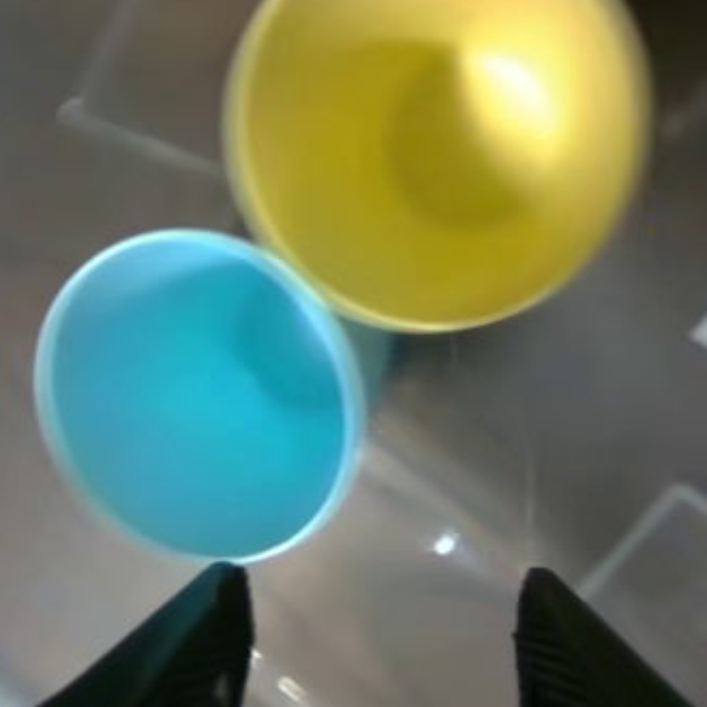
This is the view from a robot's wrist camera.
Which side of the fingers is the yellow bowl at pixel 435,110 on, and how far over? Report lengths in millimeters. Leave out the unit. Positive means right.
+18
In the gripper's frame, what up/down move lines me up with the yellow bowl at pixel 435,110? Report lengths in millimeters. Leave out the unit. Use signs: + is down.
-55
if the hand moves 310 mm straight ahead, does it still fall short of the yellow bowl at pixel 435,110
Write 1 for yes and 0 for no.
0
